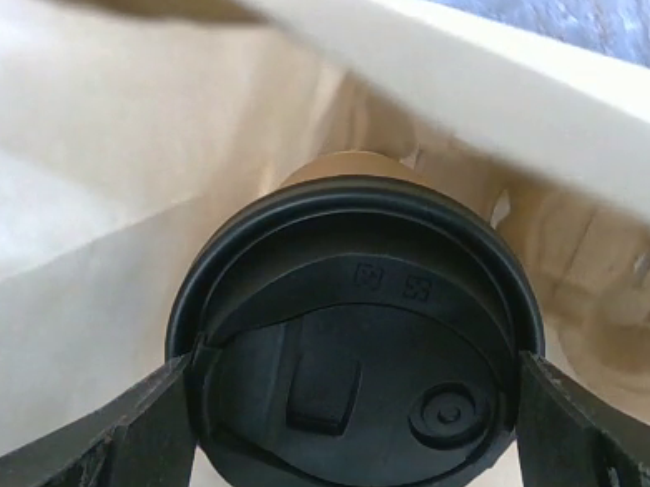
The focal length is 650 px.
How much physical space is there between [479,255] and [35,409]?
0.28 metres

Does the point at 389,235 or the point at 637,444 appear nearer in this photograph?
the point at 637,444

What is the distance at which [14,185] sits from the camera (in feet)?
1.10

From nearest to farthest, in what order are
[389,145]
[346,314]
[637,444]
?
[637,444], [346,314], [389,145]

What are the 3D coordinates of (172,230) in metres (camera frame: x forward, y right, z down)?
(0.326, -0.075, -0.006)

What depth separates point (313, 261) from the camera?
13.0cm

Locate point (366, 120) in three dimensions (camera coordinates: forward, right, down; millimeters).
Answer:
(310, 20, -57)

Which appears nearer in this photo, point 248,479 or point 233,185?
point 248,479

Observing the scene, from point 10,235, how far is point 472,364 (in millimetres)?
276

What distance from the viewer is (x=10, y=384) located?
1.074ft

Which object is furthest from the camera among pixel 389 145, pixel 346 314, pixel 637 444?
pixel 389 145

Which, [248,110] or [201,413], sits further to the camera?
[248,110]

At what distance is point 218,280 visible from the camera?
14.5cm

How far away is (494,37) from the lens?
0.30m

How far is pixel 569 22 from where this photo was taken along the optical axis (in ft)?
0.92

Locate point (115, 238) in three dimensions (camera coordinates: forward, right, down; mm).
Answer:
(329, -103, -2)

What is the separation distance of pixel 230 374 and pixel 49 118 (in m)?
0.24

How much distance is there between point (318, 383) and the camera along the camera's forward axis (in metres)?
0.14

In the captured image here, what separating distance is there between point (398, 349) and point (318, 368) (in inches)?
0.67

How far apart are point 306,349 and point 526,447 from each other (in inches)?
2.01

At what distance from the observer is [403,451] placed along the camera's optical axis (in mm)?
139

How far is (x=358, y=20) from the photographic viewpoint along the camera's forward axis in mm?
309

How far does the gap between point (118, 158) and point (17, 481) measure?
26.6 centimetres
